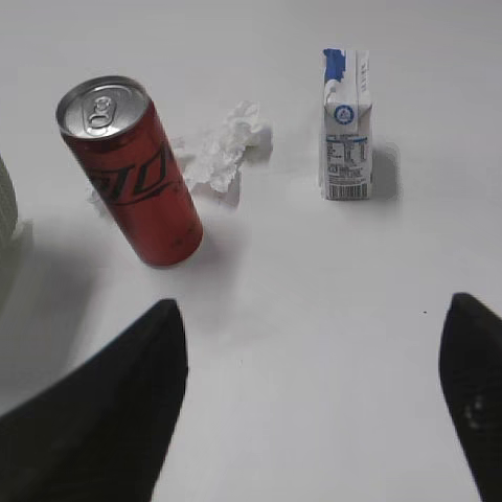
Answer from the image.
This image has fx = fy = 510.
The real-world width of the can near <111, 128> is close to 2 in.
